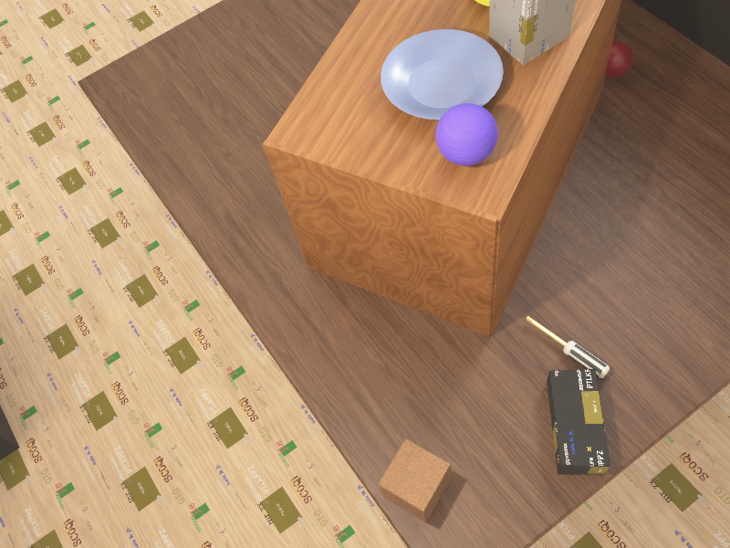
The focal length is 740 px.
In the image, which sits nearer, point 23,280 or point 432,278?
point 432,278

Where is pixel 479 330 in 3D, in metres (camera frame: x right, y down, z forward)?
(0.159, 0.078, 1.031)

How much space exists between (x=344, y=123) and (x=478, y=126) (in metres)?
0.178

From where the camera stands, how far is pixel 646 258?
1.066m

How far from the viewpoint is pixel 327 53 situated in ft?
3.078

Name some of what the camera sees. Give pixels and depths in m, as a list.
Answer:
- plate [441,72]: 0.894 m
- box [578,422]: 0.922 m
- ball [466,134]: 0.773 m

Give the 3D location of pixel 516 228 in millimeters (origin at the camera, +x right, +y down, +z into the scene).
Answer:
(185, -55, 906)

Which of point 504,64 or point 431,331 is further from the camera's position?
point 431,331

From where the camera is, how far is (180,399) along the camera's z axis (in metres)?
1.871

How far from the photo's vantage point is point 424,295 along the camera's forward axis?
3.342 feet

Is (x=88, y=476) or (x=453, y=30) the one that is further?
(x=88, y=476)

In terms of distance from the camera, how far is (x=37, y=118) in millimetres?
2422

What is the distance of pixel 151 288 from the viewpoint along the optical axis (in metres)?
2.046

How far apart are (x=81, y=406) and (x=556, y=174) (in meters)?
1.381

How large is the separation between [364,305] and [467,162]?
35.1cm

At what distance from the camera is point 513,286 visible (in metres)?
1.055

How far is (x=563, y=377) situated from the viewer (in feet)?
3.126

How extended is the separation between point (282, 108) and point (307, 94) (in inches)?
15.66
